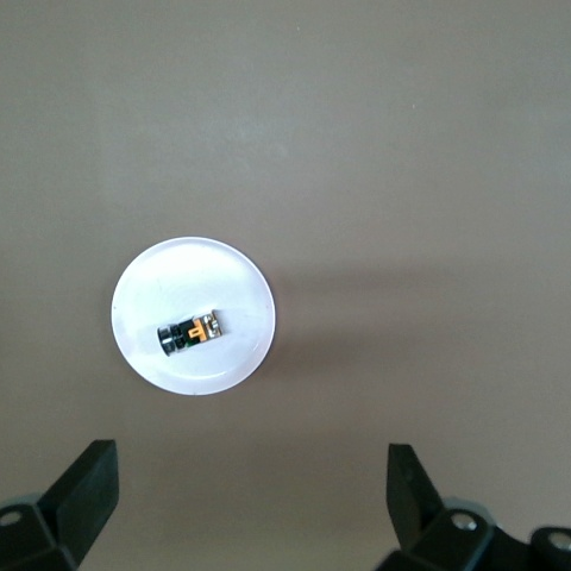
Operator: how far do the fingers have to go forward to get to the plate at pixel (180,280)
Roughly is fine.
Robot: 38 cm
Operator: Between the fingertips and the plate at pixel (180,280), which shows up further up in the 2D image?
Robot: the plate at pixel (180,280)
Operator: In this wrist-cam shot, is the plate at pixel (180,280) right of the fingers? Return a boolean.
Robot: false
